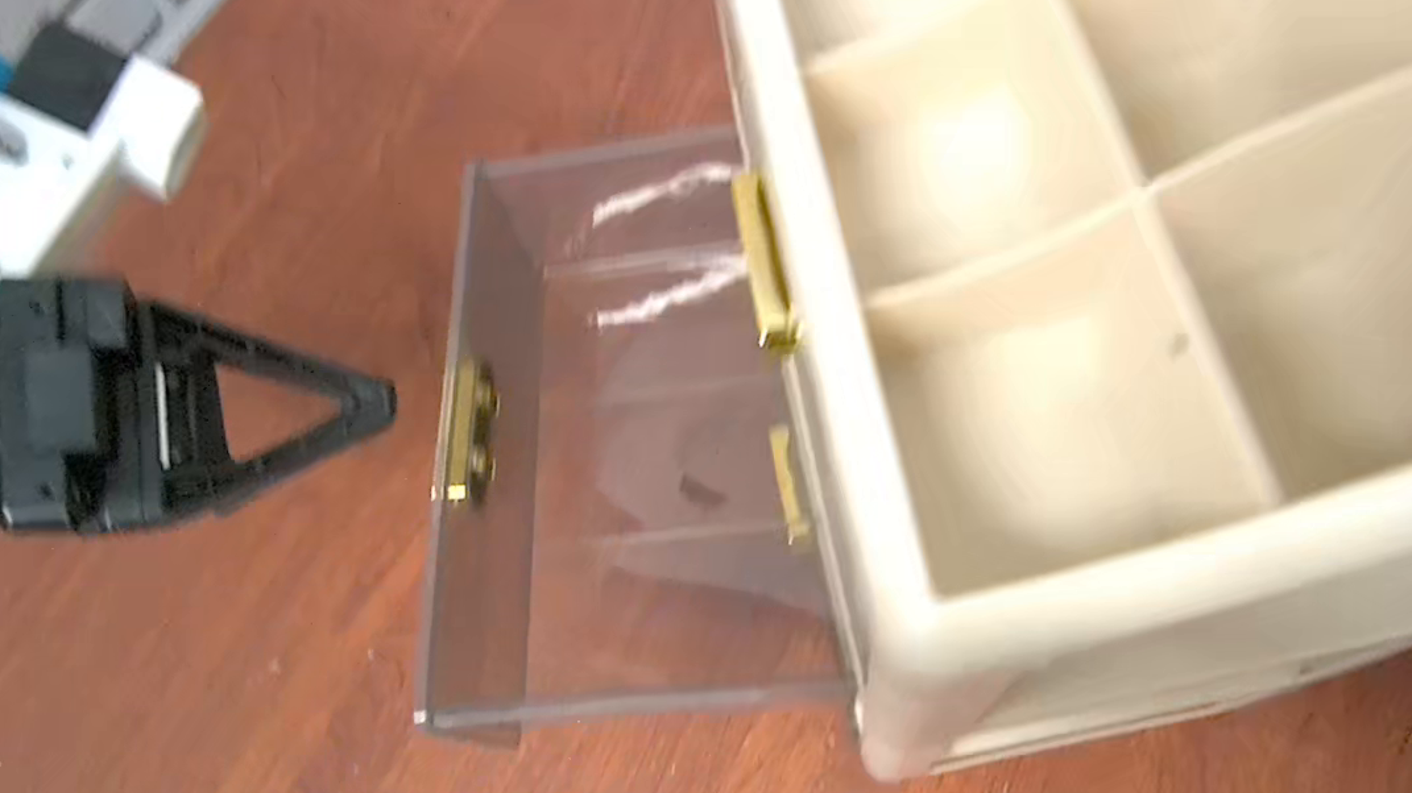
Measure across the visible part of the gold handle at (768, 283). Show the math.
Actual span ≈ 3.6 cm
Opposite edges: (748, 171), (782, 354)
Span in pixels = √((782 - 748)² + (354 - 171)²) = 186 px
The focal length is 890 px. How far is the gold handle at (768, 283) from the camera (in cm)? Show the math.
Distance = focal length × actual span / span in pixels = 890 × 3.6 / 186 = 17.2 cm
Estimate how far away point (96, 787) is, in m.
0.393
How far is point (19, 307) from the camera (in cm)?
24.7
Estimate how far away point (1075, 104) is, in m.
0.163
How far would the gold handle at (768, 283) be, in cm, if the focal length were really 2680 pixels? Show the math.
Distance = focal length × actual span / span in pixels = 2680 × 3.6 / 186 = 51.9 cm
